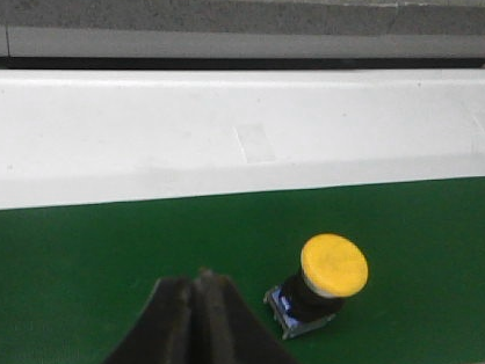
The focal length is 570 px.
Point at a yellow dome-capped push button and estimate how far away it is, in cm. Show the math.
Position in the image: (334, 264)
Opposite edges: (302, 264), (367, 264)
Apparent size = 367 - 302 = 65 px
True size ≈ 3.5 cm
Depth = focal length × true size / apparent size = 570 × 3.5 / 65 = 30.7 cm
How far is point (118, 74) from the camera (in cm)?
56.6
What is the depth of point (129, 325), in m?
0.35
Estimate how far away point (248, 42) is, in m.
0.58
